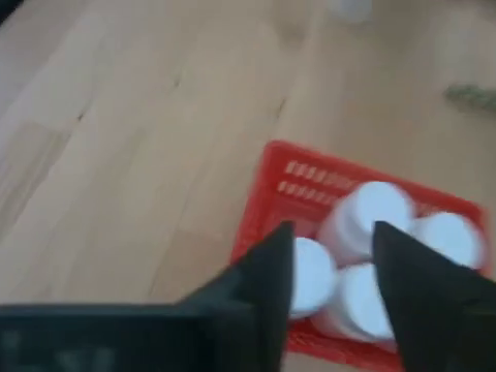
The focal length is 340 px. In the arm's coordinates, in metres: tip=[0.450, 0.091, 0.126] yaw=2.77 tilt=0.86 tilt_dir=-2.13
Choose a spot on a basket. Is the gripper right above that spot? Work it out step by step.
Basket: at (304, 179)
Going straight down, the gripper lands at: (289, 281)
Gap right in the picture ≈ 0.017 m
Gap up in the picture ≈ 0.075 m
Picture right, in the arm's axes = (cos(yaw), sin(yaw)) = (cos(2.77), sin(2.77)) = (-0.932, 0.363)
Picture up, in the arm's axes = (-sin(yaw), cos(yaw)) = (-0.363, -0.932)
Move = gap right * picture right + gap up * picture up = 0.017 * (-0.932, 0.363) + 0.075 * (-0.363, -0.932) = (-0.043, -0.064) m
Goal = tip + move = (0.450, 0.091) + (-0.043, -0.064) = (0.407, 0.027) m
Distance to move = sqrt((-0.043)^2 + (-0.064)^2) = 0.077 m
Lined up (within 0.02 m)? 0.077 >= 0.02, so no
